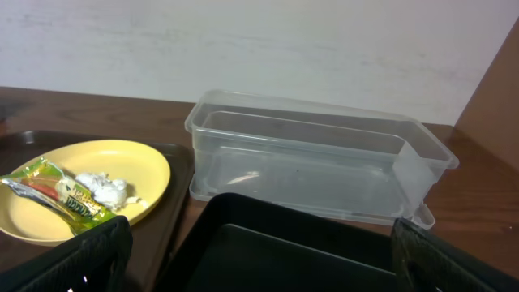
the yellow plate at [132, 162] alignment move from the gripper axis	left by 18 centimetres; down by 11 centimetres
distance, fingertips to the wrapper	32 centimetres
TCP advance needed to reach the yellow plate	26 centimetres
